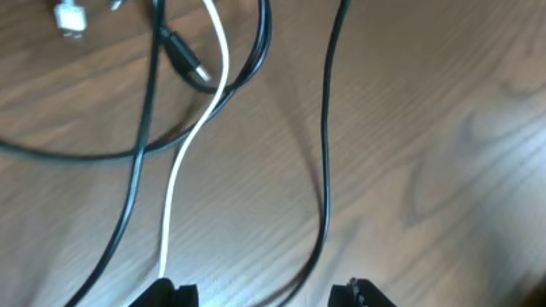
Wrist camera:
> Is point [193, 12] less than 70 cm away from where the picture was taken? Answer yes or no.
yes
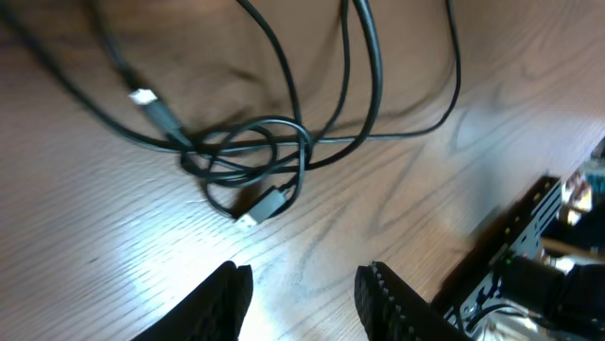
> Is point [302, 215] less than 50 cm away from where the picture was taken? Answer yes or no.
yes
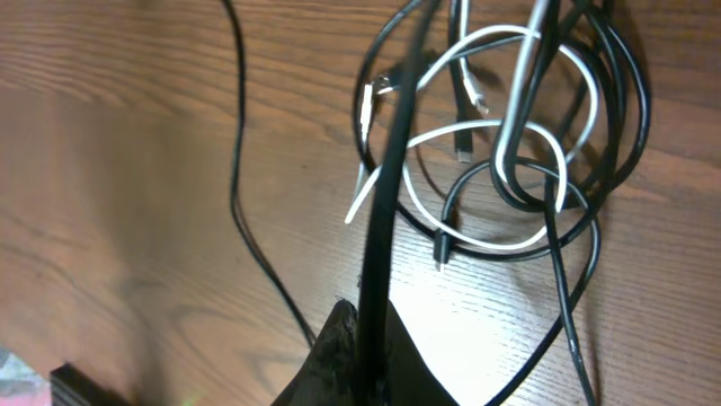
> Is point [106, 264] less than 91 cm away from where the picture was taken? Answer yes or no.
yes
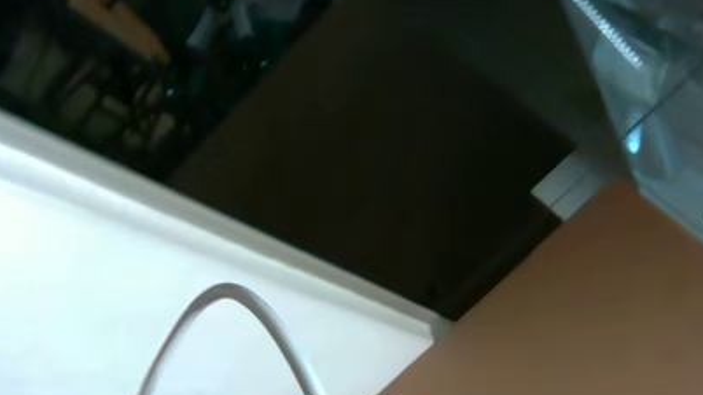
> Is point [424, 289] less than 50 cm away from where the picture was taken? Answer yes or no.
no
